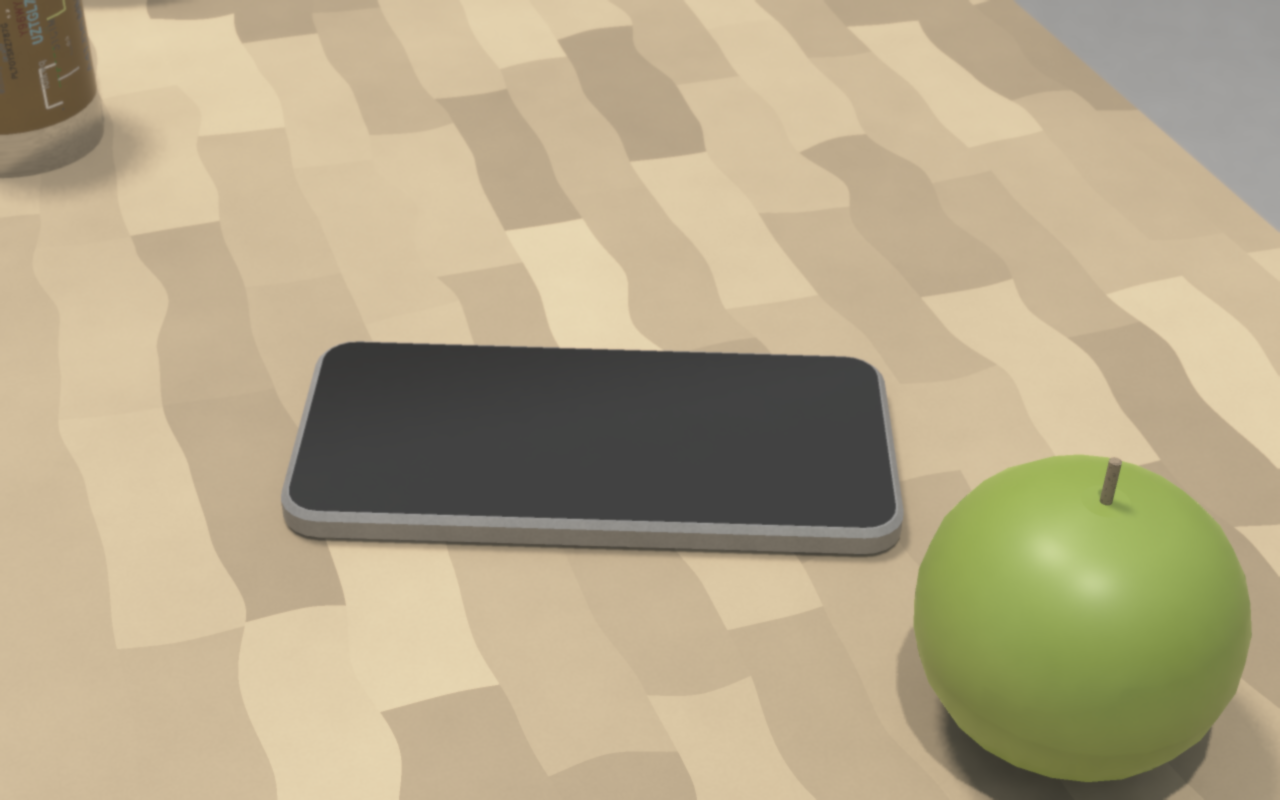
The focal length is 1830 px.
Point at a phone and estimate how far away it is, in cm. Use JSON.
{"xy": [595, 449], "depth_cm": 45.3}
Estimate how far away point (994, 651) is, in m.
0.352
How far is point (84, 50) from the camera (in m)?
0.563
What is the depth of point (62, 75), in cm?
55.5
